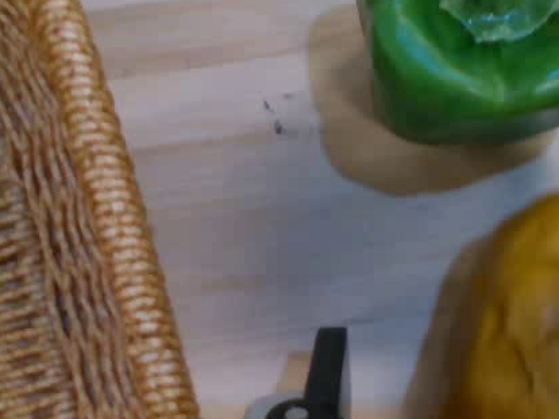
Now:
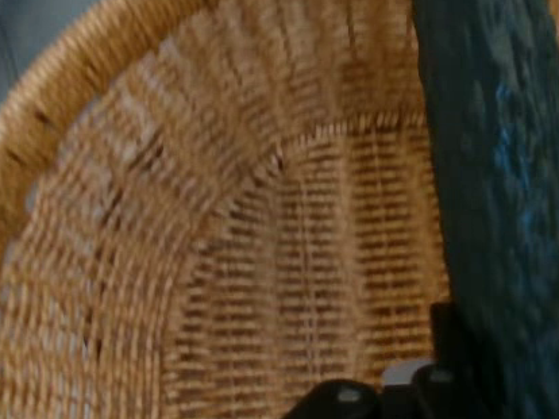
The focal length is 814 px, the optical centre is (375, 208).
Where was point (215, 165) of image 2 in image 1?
out of view
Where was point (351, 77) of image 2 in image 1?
out of view
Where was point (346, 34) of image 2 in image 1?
out of view
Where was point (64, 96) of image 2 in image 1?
out of view
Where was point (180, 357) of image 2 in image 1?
out of view
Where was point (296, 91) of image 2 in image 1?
out of view
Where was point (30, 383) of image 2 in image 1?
out of view
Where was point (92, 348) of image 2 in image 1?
out of view
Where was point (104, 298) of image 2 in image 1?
out of view
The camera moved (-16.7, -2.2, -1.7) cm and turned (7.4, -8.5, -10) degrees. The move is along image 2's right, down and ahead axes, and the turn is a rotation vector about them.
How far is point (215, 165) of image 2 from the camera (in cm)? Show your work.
Same point in image 1: out of view, so can't triangulate
Depth ≈ 30.5 cm
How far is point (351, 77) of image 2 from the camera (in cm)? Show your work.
Same point in image 1: out of view, so can't triangulate
Depth ≈ 31.1 cm
